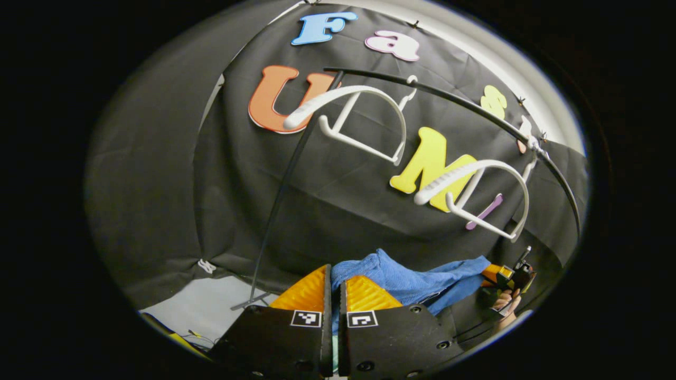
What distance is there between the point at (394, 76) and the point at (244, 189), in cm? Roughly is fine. 62 centimeters
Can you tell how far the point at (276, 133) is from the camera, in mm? 484 millimeters
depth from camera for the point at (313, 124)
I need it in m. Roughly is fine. 0.32 meters
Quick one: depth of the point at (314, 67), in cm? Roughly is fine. 41 centimeters
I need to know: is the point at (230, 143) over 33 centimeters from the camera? yes
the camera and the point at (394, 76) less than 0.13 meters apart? no
